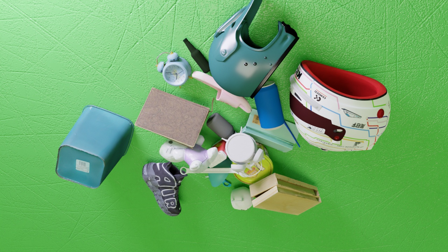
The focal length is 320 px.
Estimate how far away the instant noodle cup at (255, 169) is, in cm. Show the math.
Opposite edges: (265, 147), (240, 181)
True size parallel to the image plane ≈ 15.3 cm
Size in pixels = √((265 - 240)² + (181 - 147)²) = 42 px
Depth = focal length × true size / size in pixels = 320 × 15.3 / 42 = 116.6 cm
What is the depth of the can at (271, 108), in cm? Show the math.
Opposite edges: (266, 82), (276, 127)
True size parallel to the image plane ≈ 15.0 cm
Size in pixels = √((276 - 266)² + (127 - 82)²) = 46 px
Depth = focal length × true size / size in pixels = 320 × 15.0 / 46 = 104.3 cm
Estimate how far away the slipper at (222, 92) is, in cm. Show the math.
Opposite edges: (192, 74), (250, 112)
True size parallel to the image plane ≈ 22.2 cm
Size in pixels = √((250 - 192)² + (112 - 74)²) = 69 px
Depth = focal length × true size / size in pixels = 320 × 22.2 / 69 = 103.0 cm
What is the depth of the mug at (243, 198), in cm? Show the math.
Opposite edges: (241, 186), (241, 210)
True size parallel to the image plane ≈ 9.1 cm
Size in pixels = 210 - 186 = 24 px
Depth = focal length × true size / size in pixels = 320 × 9.1 / 24 = 121.3 cm
